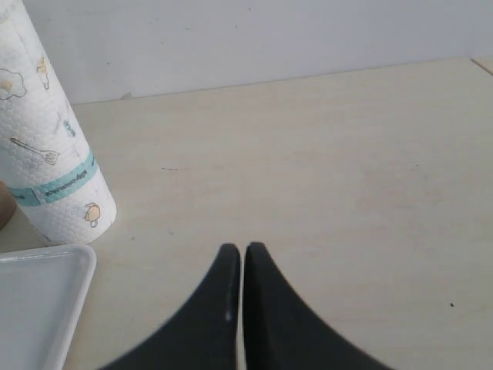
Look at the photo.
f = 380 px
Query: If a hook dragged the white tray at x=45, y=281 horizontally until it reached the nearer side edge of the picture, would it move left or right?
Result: left
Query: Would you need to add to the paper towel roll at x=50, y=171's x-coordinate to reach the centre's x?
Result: yes
